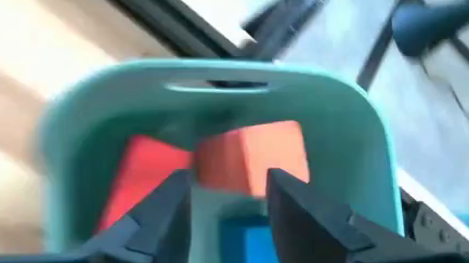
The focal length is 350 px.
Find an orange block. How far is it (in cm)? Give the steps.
Position in the image: (235, 155)
Opposite edges: (244, 128), (257, 196)
Size in pixels = sqrt((257 - 244)^2 + (196 - 128)^2) = 69 px
Actual size: about 2.9 cm
Distance from the camera = focal length * actual size / size in pixels = 350 * 2.9 / 69 = 14.7 cm
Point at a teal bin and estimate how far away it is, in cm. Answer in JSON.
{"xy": [170, 92], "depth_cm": 15.6}
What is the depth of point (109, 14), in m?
0.199
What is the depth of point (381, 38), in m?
1.452
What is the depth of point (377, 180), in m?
0.158
